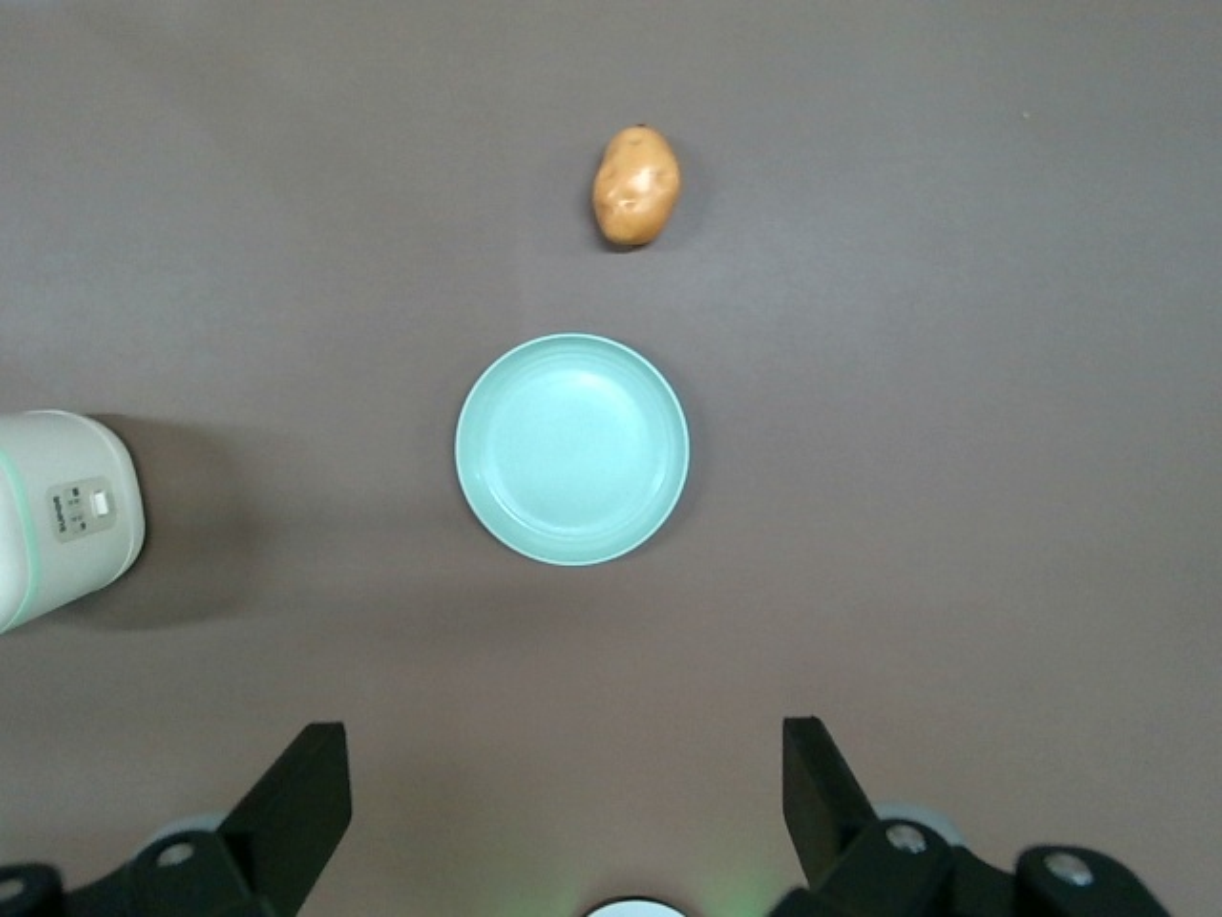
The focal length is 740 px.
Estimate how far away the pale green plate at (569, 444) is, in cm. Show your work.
Real size: about 19.7 cm
Opposite edges: (457, 449), (688, 449)
Size in pixels = 688 - 457 = 231 px
Depth = focal length * real size / size in pixels = 740 * 19.7 / 231 = 63.1 cm
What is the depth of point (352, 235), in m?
0.629
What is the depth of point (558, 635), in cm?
67.2
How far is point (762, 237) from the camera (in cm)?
62.8
